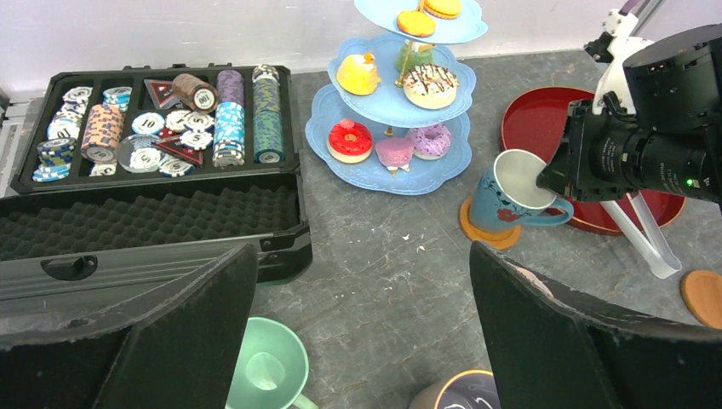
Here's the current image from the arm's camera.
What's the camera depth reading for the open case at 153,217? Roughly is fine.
41 centimeters.

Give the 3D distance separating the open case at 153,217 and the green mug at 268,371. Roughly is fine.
21 centimeters.

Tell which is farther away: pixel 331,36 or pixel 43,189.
Pixel 331,36.

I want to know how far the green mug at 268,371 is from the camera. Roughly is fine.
39 centimeters.

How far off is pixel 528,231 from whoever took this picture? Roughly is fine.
53 centimeters.

